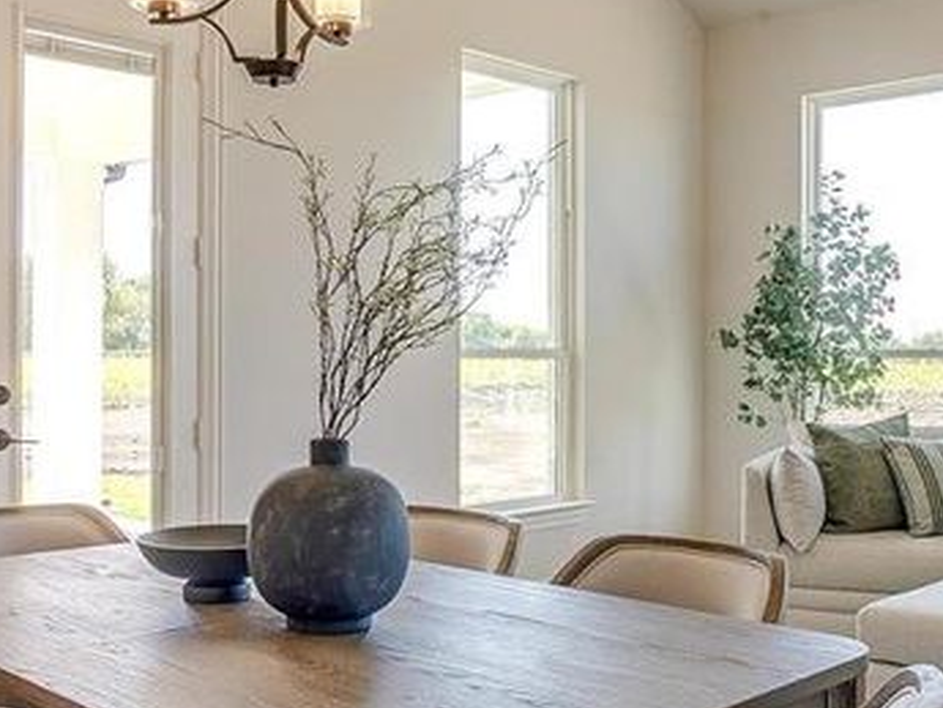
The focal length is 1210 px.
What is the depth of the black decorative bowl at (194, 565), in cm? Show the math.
Endpoints: (139, 551), (247, 551)
Physical size ~ 18.8 cm
Size in pixels = 247 - 139 = 108 px
Distance from the camera = focal length * physical size / size in pixels = 1210 * 18.8 / 108 = 210.6 cm
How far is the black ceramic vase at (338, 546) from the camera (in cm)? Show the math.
Endpoints: (329, 437), (329, 633)
Physical size ~ 29.8 cm
Size in pixels = 633 - 437 = 196 px
Distance from the camera = focal length * physical size / size in pixels = 1210 * 29.8 / 196 = 184.0 cm
